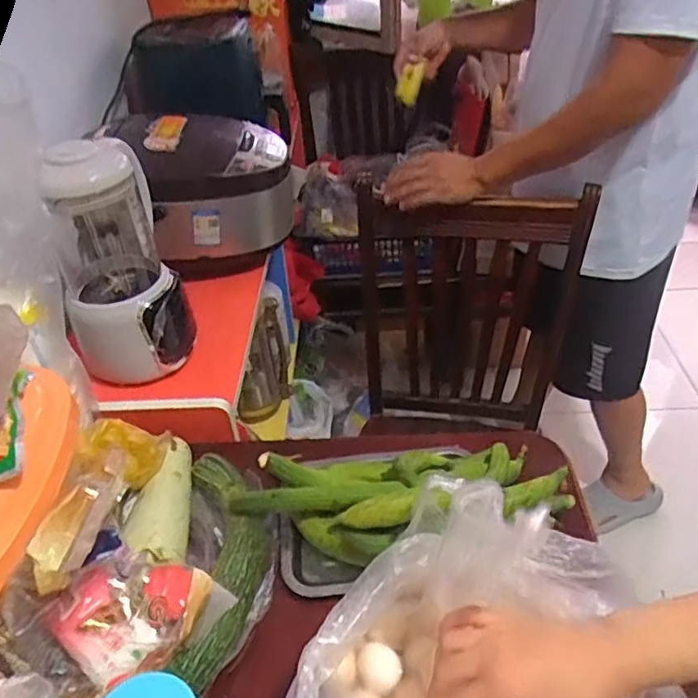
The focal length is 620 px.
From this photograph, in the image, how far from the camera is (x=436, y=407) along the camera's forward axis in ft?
4.20

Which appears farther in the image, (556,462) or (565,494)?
(556,462)

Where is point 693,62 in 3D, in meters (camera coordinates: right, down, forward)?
(0.456, -0.379, 0.811)

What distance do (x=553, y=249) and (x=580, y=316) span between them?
16.7cm

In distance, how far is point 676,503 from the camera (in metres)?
1.84

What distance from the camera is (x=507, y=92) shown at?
1.58 m

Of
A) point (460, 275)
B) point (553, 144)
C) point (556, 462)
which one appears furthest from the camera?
point (460, 275)

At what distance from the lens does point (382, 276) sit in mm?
1576

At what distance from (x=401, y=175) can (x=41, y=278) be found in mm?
591

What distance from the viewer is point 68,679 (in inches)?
20.33

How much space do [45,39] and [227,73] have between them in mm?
338

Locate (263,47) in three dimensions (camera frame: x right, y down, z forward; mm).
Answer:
(-226, -796, 1630)

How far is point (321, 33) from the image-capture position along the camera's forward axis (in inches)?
66.55

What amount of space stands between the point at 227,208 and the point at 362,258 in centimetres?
63.4

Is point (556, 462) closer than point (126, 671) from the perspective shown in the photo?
No

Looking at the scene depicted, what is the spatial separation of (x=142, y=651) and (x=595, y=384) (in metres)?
1.01

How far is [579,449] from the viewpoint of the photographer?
1687mm

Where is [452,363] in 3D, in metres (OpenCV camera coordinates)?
(0.299, 0.043, 1.782)

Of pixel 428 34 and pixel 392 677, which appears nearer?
pixel 392 677

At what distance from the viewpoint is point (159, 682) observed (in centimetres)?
50.4

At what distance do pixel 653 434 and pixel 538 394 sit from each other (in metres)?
0.69

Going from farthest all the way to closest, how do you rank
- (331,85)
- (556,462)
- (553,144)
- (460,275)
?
(331,85) > (460,275) > (553,144) > (556,462)

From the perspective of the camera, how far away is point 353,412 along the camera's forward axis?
169.6 cm
